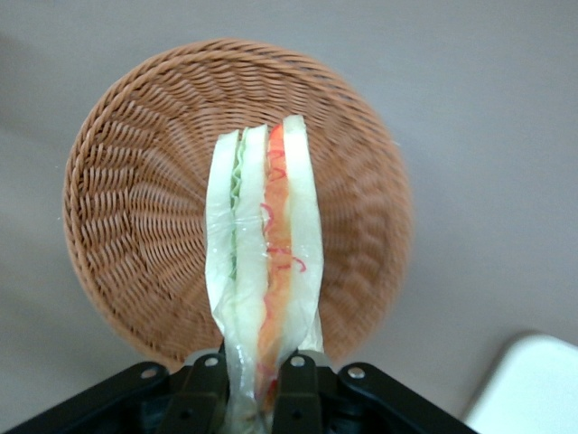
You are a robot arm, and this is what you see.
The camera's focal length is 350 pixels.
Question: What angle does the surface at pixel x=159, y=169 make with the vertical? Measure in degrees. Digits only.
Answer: 88

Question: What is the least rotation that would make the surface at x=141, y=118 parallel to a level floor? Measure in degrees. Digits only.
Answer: 63

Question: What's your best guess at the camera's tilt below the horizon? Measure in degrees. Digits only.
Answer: 78

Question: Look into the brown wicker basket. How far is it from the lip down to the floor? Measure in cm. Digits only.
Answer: 4.8

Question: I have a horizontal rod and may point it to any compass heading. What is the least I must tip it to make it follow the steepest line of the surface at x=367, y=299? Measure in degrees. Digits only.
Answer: 60

